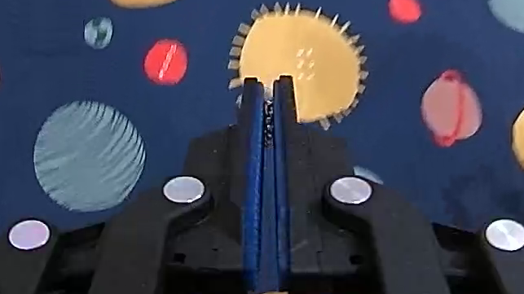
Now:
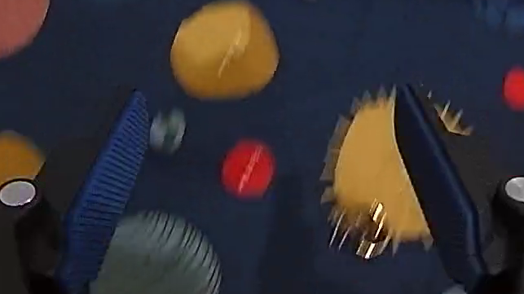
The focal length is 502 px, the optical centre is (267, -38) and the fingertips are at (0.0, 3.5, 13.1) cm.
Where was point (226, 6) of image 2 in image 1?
out of view
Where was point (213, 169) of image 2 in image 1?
[137, 61]
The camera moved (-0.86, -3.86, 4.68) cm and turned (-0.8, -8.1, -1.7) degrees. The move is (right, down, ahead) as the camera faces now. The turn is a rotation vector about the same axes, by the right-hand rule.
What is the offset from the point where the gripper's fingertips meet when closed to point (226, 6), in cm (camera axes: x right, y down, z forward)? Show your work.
Same point in image 1: out of view, so can't triangulate
Depth by eye ≈ 23.3 cm
Right of the camera = (x − centre x) × depth / focal length = (226 − 267) × 23.3 / 502 = -1.9 cm
Down from the camera = (y − centre y) × depth / focal length = (6 − (-38)) × 23.3 / 502 = 2.0 cm
Offset = (right, down, depth) − fingertips = (-1.9, 2.0, 23.3) − (0.0, 3.5, 13.1) = (-1.9, -1.5, 10.2) cm
Would the fingertips close on that exact spot? no
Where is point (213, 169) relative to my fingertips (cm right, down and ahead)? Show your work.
Same point in image 1: (137, 61)
Lens distortion: too large to triangulate
Depth by eye ≈ 18.2 cm
Right of the camera ≈ -2.1 cm
Down from the camera ≈ 8.1 cm
Offset = (right, down, depth) − fingertips = (-2.1, 8.1, 18.2) − (0.0, 3.5, 13.1) = (-2.1, 4.6, 5.1) cm
Would the fingertips close on that exact spot? no
